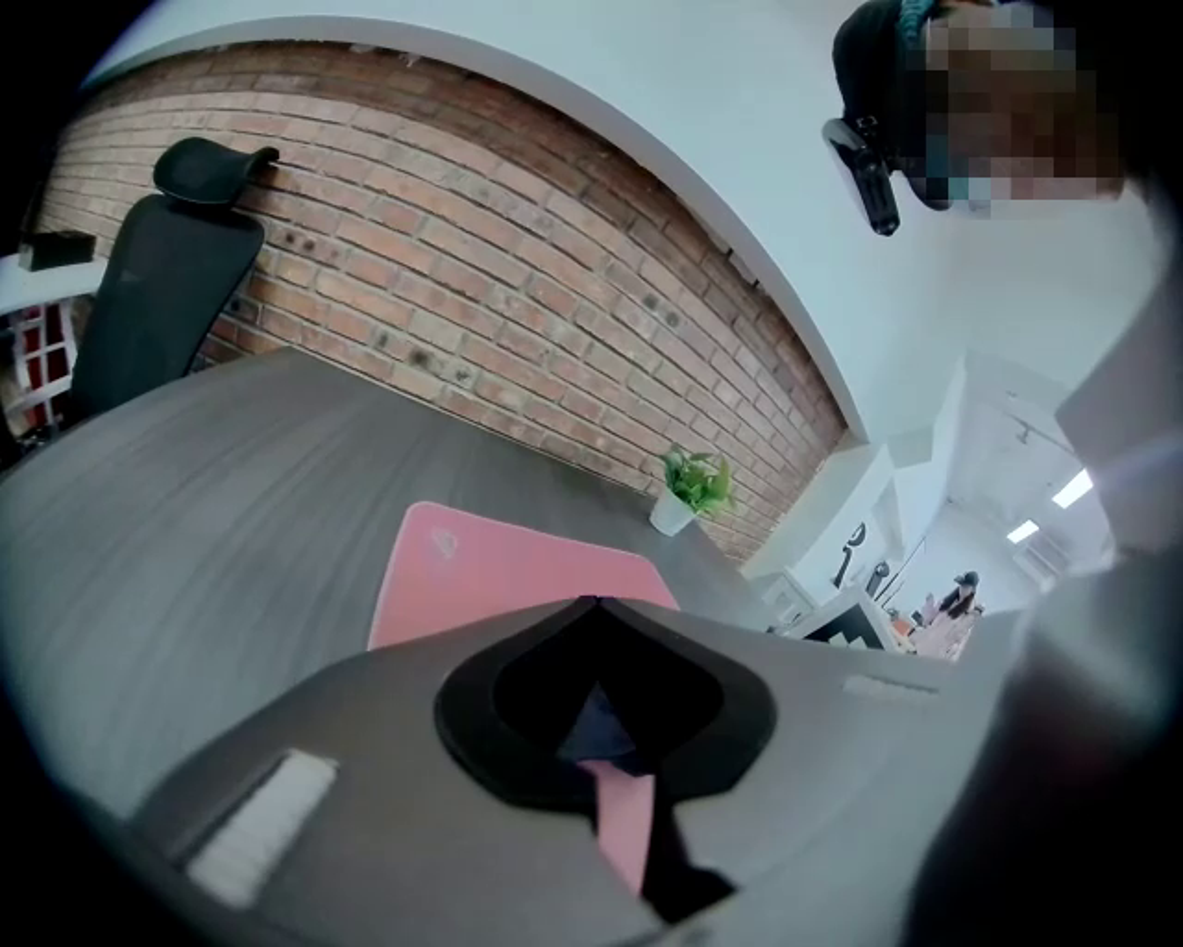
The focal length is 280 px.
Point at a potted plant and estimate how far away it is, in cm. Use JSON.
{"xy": [695, 481], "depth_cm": 63.2}
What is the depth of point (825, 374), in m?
0.757
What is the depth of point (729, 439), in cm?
83.9
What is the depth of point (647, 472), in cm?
80.3
